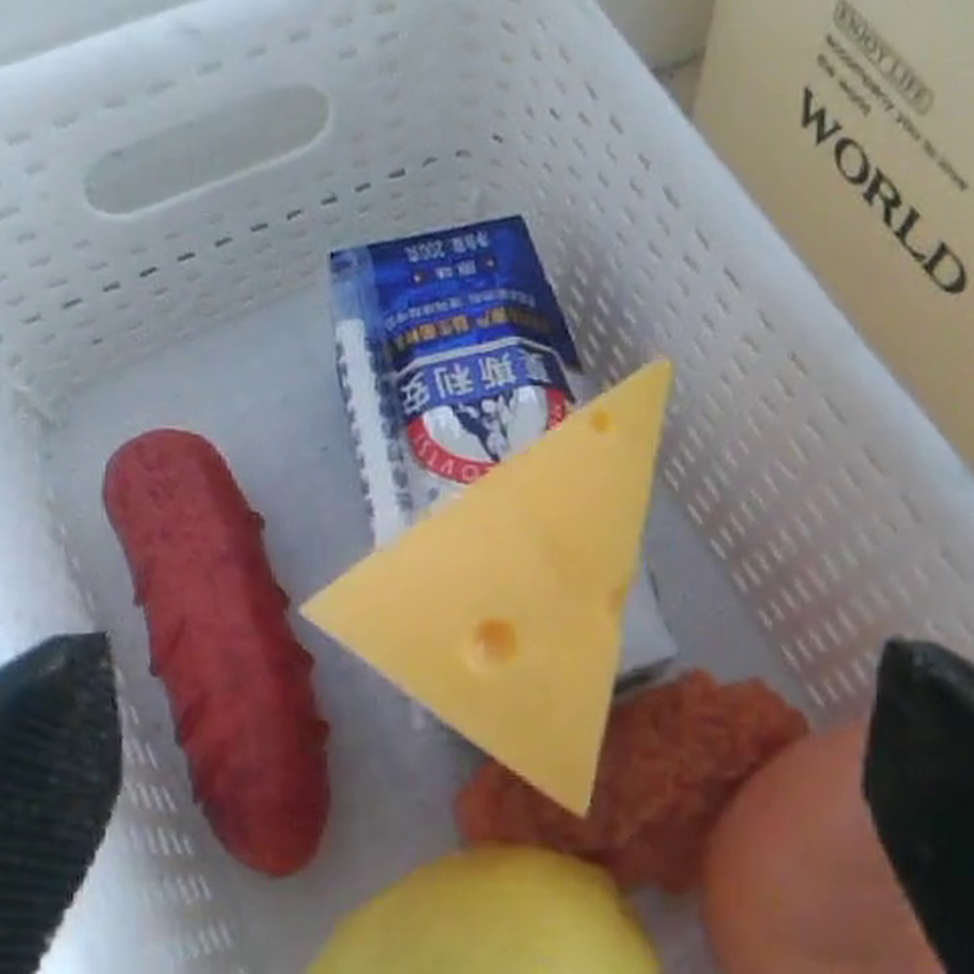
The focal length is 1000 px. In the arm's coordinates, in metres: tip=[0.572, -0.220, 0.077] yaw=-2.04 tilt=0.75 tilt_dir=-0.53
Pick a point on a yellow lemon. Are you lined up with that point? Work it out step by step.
Yellow lemon: pixel (500, 908)
Going straight down, the gripper lands at: (494, 732)
Offset right in the picture ≈ 0.001 m
Offset up in the picture ≈ -0.023 m
Picture right, in the arm's axes = (cos(yaw), sin(yaw)) = (cos(-2.04), sin(-2.04)) = (-0.452, -0.892)
Picture up, in the arm's axes = (-sin(yaw), cos(yaw)) = (0.892, -0.452)
Move = offset right * picture right + offset up * picture up = 0.001 * (-0.452, -0.892) + (-0.023) * (0.892, -0.452) = (-0.021, 0.010) m
New position = tip + move = (0.572, -0.220) + (-0.021, 0.010) = (0.551, -0.210) m
Length of the move = sqrt((-0.021)^2 + 0.010^2) = 0.023 m
Lined up (within 0.02 m)? 0.023 >= 0.02, so no
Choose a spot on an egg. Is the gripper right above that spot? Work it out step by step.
Egg: pixel (806, 897)
Going straight down, the gripper lands at: (494, 732)
Offset right in the picture ≈ 0.050 m
Offset up in the picture ≈ -0.022 m
Picture right, in the arm's axes = (cos(yaw), sin(yaw)) = (cos(-2.04), sin(-2.04)) = (-0.452, -0.892)
Picture up, in the arm's axes = (-sin(yaw), cos(yaw)) = (0.892, -0.452)
Move = offset right * picture right + offset up * picture up = 0.050 * (-0.452, -0.892) + (-0.022) * (0.892, -0.452) = (-0.042, -0.035) m
New position = tip + move = (0.572, -0.220) + (-0.042, -0.035) = (0.530, -0.255) m
Length of the move = sqrt((-0.042)^2 + (-0.035)^2) = 0.055 m
Lined up (within 0.02 m)? 0.055 >= 0.02, so no
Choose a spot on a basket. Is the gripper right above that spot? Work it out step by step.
Basket: pixel (94, 228)
Going straight down, the gripper lands at: (494, 732)
Offset right in the picture ≈ -0.082 m
Offset up in the picture ≈ 0.104 m
Picture right, in the arm's axes = (cos(yaw), sin(yaw)) = (cos(-2.04), sin(-2.04)) = (-0.452, -0.892)
Picture up, in the arm's axes = (-sin(yaw), cos(yaw)) = (0.892, -0.452)
Move = offset right * picture right + offset up * picture up = -0.082 * (-0.452, -0.892) + 0.104 * (0.892, -0.452) = (0.130, 0.026) m
New position = tip + move = (0.572, -0.220) + (0.130, 0.026) = (0.702, -0.194) m
Length of the move = sqrt(0.130^2 + 0.026^2) = 0.133 m
Lined up (within 0.02 m)? 0.133 >= 0.02, so no
